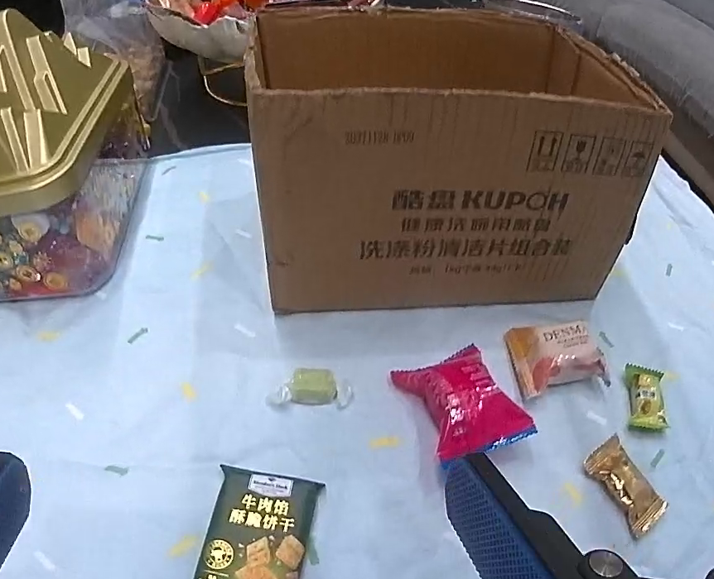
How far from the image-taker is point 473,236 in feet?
0.938

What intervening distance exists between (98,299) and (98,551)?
180 mm

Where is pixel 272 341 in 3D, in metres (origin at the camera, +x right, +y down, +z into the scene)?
(-0.051, 0.031, 0.305)

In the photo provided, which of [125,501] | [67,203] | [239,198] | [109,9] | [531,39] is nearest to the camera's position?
[125,501]

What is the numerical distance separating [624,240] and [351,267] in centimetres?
18.3

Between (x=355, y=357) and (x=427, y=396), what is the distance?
54 mm

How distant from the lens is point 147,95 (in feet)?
1.717

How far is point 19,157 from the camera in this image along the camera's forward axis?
9.90 inches

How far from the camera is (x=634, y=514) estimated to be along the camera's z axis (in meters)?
0.229

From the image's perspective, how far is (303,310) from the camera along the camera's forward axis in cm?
31.8

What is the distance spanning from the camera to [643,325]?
33.1cm

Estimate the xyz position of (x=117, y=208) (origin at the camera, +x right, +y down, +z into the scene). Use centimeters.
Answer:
(-17.8, -6.3, 35.0)

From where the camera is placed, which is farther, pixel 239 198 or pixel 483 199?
pixel 239 198

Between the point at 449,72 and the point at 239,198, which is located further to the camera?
the point at 239,198

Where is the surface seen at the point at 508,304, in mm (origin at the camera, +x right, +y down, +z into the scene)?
(104, 9, 337)

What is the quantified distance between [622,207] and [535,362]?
0.356 feet

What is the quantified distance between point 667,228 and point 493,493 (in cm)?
42.5

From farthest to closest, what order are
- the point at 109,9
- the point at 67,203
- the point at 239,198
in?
1. the point at 109,9
2. the point at 239,198
3. the point at 67,203

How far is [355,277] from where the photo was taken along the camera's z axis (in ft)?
0.984

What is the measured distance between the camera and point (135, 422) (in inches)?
10.18

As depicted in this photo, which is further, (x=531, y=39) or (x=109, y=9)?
(x=109, y=9)

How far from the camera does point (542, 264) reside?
30.8 centimetres

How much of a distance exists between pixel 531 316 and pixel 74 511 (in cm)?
30.2
